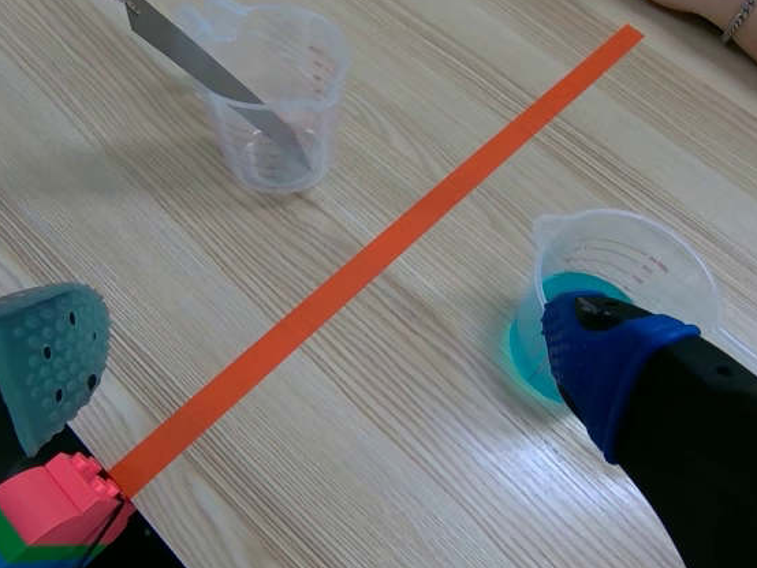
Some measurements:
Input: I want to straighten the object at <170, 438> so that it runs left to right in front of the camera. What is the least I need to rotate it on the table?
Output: roughly 46 degrees
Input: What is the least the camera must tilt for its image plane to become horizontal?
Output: roughly 25 degrees
